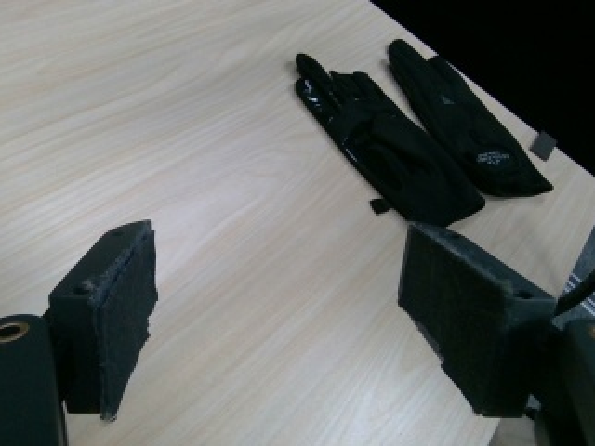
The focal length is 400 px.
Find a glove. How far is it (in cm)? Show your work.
Position in the image: (462, 123)
Opposite edges: (392, 43), (524, 196)
Span in the image = √((524 - 392)² + (196 - 43)²) = 202 px
Actual span ≈ 21.9 cm
Distance from the camera = focal length × actual span / span in the image = 400 × 21.9 / 202 = 43.4 cm
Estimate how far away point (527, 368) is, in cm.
7.0
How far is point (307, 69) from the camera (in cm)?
38.6
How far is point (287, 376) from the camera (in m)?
0.249
